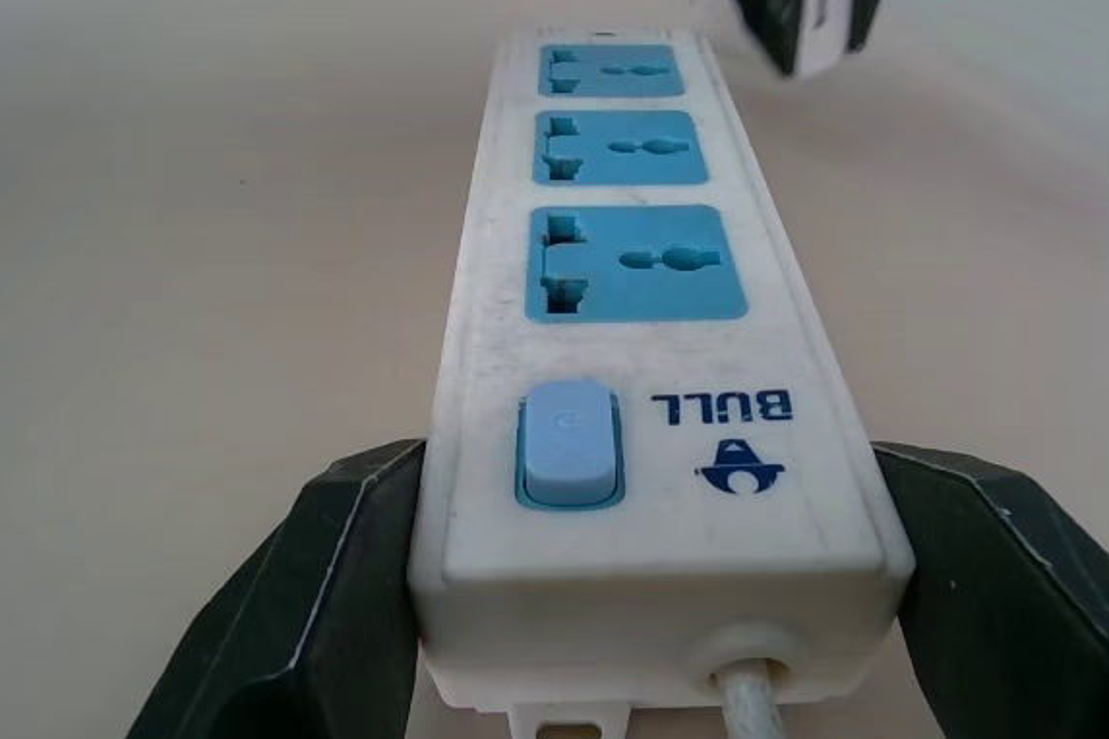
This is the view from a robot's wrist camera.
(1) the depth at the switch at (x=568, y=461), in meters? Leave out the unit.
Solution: 0.082
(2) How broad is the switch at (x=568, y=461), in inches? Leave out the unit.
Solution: 0.4
